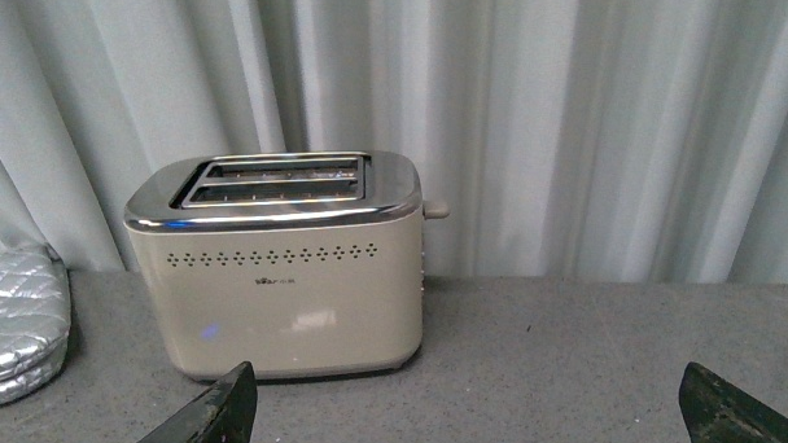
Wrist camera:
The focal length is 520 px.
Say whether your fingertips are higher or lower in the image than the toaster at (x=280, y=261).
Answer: lower
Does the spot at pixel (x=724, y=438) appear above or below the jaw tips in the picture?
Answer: below
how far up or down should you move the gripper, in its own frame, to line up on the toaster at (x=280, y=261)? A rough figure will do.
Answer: down by 0.14m
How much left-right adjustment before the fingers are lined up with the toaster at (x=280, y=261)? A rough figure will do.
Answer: left by 0.12m
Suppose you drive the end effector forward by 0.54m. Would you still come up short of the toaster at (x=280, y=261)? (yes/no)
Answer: no
